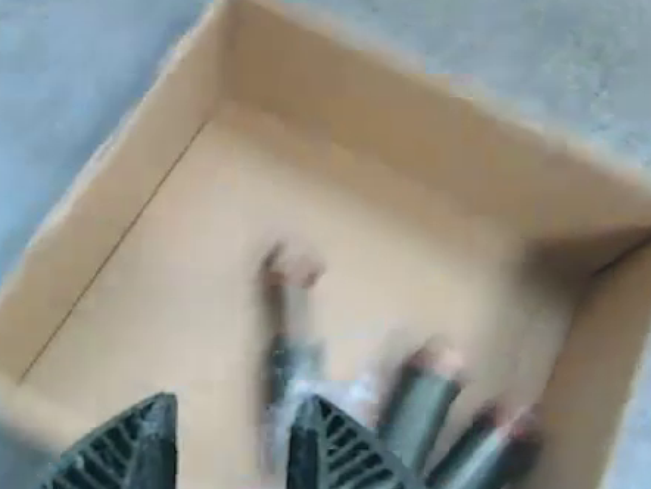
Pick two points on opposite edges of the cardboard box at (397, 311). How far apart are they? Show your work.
Physical size ≈ 15.5 cm
Edges: (71, 190), (627, 397)
Size in the image = √((627 - 71)² + (397 - 190)²) = 593 px
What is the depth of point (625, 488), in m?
0.208
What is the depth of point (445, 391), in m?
0.195
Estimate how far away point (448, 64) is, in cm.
26.0
